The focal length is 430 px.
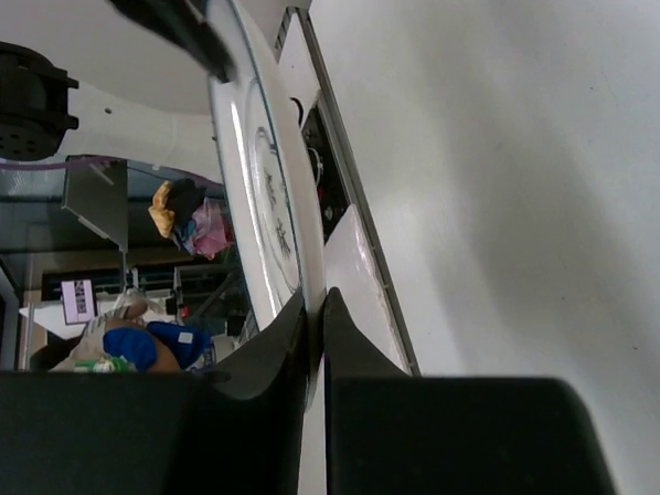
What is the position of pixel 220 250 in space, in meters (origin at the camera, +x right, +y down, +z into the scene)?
(-0.694, 0.018, 2.752)

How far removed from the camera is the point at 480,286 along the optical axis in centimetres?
36.0

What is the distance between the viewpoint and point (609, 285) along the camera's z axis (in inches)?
10.11

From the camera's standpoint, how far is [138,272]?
11.758 feet

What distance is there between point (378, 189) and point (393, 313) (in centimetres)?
14.6

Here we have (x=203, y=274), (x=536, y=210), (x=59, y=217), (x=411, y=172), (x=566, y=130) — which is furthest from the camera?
(x=59, y=217)

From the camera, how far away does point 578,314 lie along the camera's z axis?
0.277 metres

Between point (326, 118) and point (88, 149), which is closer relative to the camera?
point (88, 149)

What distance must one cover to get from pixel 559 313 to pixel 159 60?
0.788 meters

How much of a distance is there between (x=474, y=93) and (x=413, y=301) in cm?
21.1

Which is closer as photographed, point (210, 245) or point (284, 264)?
point (284, 264)

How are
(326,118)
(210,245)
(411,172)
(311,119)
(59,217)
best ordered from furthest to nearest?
(59,217) > (210,245) > (311,119) > (326,118) > (411,172)

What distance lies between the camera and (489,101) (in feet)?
1.120

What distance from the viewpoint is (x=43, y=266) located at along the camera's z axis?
4.727 metres

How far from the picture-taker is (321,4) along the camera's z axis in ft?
2.115

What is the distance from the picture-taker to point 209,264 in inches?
143.02

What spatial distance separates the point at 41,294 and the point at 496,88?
5744 millimetres

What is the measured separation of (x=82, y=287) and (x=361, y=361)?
3.612 metres

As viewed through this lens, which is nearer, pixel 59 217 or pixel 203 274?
pixel 203 274

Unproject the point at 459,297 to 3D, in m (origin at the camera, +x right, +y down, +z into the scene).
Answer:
(0.116, 0.045, 0.385)

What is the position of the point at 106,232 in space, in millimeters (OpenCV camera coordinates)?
(-494, -33, 961)

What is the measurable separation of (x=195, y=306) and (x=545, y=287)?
344.7cm

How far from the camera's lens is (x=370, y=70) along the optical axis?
517mm
